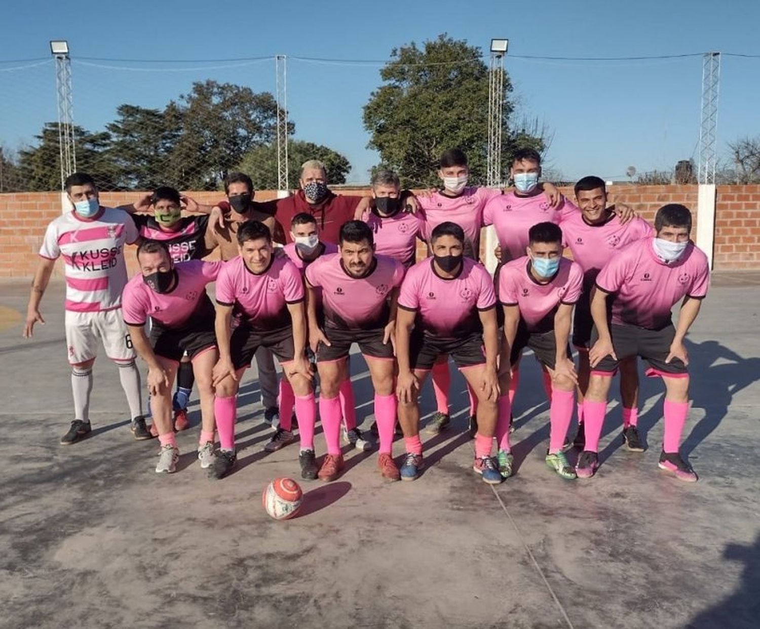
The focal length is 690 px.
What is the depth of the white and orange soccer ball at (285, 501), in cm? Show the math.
Edge pixels: (283, 477), (283, 520)
Real size ≈ 23.8 cm
Apparent size = 520 − 477 = 43 px
Depth = focal length × real size / apparent size = 690 × 23.8 / 43 = 381.9 cm
